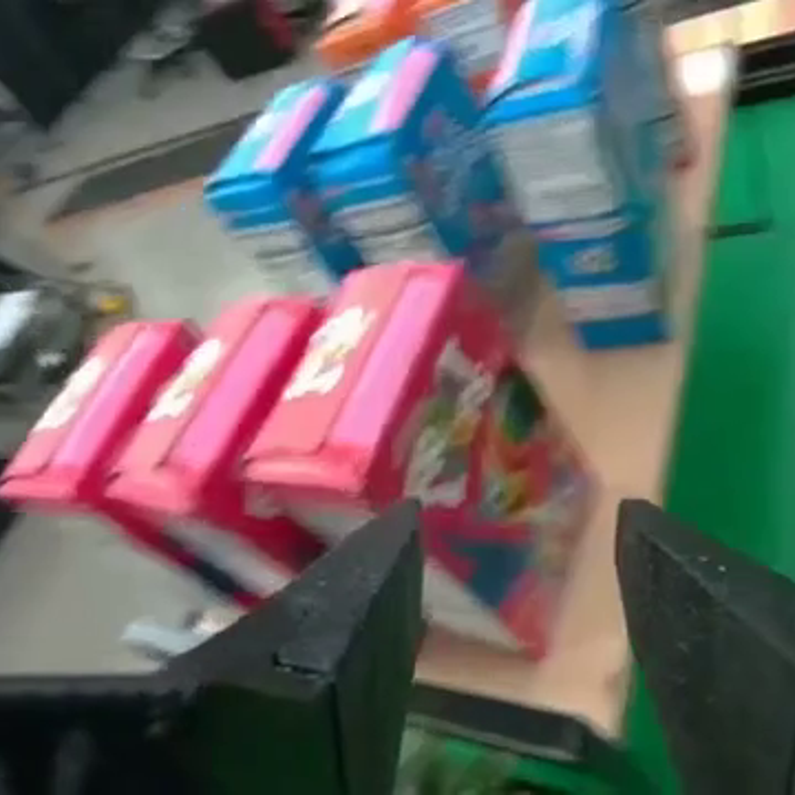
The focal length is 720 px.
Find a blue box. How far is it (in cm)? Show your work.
Location: (409, 184)
Edges: (360, 79), (462, 260)
Size in the image = √((462 − 360)² + (260 − 79)²) = 208 px
Physical size ≈ 8.3 cm
Depth = focal length × physical size ÷ size in the image = 720 × 8.3 ÷ 208 = 28.7 cm
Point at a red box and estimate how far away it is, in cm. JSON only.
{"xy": [56, 473], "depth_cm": 21.7}
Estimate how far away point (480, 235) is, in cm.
31.3
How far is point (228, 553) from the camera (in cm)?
21.2
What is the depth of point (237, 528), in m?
0.196
